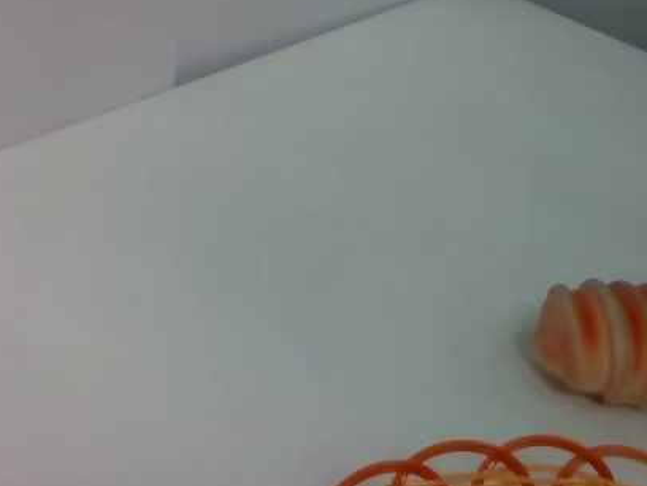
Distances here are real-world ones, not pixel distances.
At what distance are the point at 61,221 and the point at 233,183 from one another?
0.293ft

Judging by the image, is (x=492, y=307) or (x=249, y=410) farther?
(x=492, y=307)

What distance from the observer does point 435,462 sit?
34.7cm

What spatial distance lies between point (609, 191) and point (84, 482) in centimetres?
35.7

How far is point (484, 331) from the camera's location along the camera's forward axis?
42.0cm

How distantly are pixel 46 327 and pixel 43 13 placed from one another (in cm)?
14.7

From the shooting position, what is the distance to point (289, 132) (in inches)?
21.10

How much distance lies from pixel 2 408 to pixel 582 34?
1.921ft

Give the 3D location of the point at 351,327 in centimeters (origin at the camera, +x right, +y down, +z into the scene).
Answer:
(1.2, 3.6, 40.3)

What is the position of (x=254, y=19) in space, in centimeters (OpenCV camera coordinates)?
(-4.0, -12.9, 57.1)

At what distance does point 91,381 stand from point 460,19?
486 millimetres

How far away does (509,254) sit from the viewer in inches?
18.76

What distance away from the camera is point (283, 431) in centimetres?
34.8

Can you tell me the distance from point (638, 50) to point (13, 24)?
519 millimetres

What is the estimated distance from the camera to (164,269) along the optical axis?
1.356 feet

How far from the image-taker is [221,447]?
0.336m

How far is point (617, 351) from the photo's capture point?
367 millimetres

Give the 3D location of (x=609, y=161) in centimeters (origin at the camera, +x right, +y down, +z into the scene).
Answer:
(17.6, -5.1, 58.9)

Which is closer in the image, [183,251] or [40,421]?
[40,421]

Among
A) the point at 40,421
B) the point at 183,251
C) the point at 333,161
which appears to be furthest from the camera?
the point at 333,161

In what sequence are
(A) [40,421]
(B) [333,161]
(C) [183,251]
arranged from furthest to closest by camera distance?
(B) [333,161] > (C) [183,251] > (A) [40,421]

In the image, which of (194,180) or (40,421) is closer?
(40,421)

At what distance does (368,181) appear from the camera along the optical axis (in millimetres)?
509
